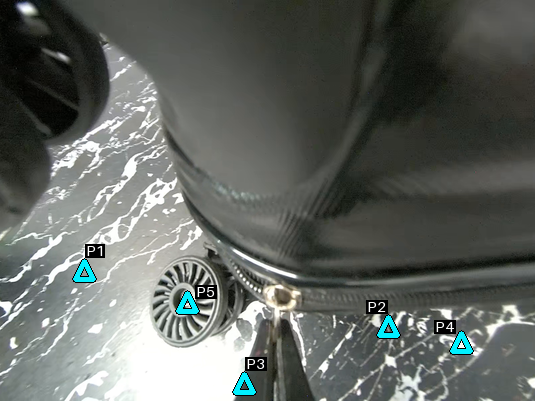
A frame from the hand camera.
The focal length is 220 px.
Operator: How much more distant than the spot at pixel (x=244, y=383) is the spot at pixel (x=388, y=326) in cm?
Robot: 9
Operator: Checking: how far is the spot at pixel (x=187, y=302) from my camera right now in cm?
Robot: 16
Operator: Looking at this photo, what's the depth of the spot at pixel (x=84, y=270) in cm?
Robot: 22
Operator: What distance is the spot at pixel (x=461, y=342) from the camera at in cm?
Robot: 14
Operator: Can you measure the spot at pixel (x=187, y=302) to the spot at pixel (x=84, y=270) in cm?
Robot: 13
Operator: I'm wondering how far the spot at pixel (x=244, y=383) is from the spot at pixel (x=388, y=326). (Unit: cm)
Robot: 14
